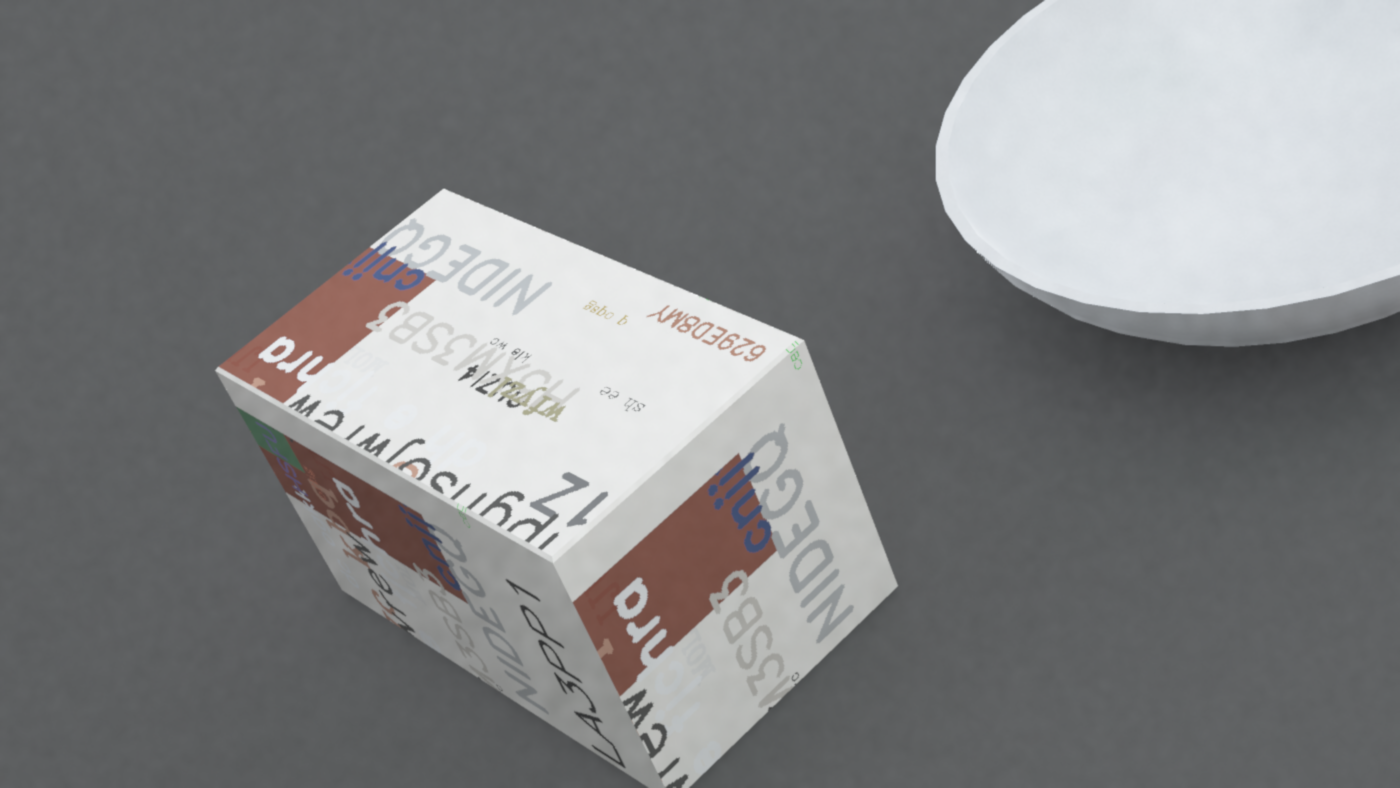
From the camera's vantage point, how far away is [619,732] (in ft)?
1.677

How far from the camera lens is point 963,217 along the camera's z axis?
22.50 inches

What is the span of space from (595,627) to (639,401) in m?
0.047

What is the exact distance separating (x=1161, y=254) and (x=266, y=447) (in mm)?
214

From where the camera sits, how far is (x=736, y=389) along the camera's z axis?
0.493 m

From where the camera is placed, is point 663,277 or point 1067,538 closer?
point 1067,538

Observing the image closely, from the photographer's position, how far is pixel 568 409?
506 millimetres

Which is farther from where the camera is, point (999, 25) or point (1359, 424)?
point (999, 25)

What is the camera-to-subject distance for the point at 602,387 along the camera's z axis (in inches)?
19.98

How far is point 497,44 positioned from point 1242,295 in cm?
29.2

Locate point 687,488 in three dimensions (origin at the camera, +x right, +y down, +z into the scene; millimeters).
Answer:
(-2, 18, 490)

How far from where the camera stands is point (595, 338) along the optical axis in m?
0.521

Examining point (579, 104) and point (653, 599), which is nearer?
point (653, 599)

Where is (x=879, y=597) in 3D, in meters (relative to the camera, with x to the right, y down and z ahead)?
(0.039, 0.044, 0.540)

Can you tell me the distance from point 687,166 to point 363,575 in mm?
173

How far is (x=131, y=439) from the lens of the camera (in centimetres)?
68.1

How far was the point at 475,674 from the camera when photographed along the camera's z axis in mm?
563
